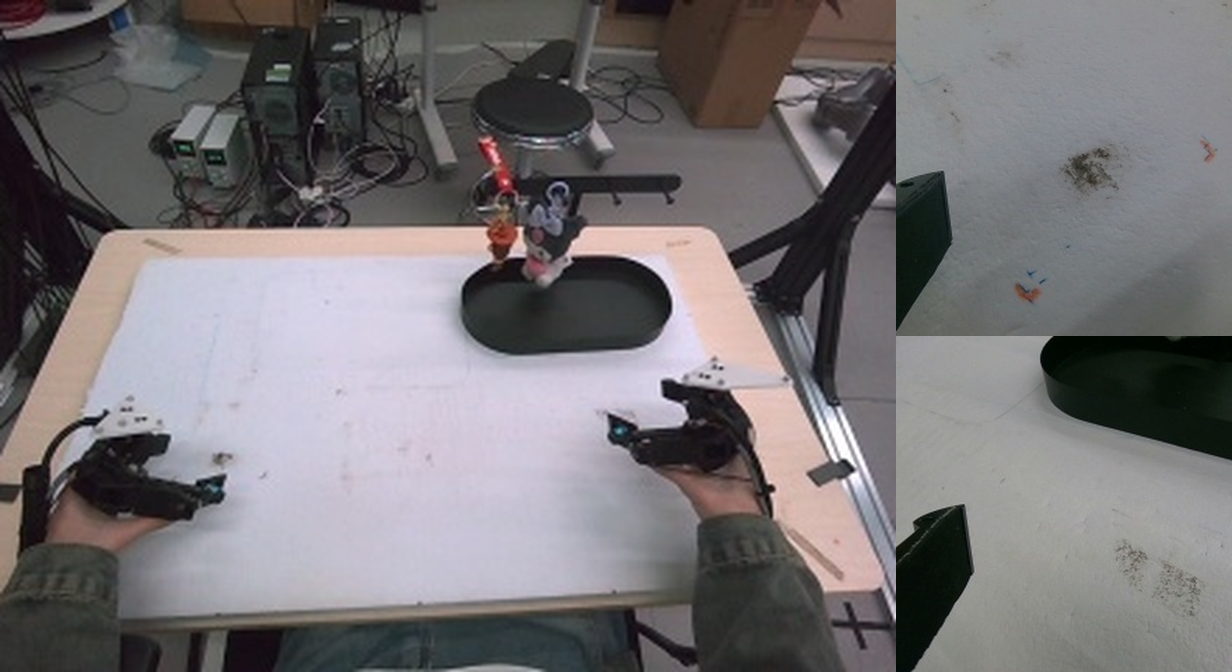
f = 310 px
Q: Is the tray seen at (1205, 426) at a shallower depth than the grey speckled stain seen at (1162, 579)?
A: no
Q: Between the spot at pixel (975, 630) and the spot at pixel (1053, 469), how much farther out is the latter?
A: ~0.066 metres
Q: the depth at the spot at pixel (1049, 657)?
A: ~0.142 metres
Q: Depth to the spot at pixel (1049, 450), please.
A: ~0.236 metres
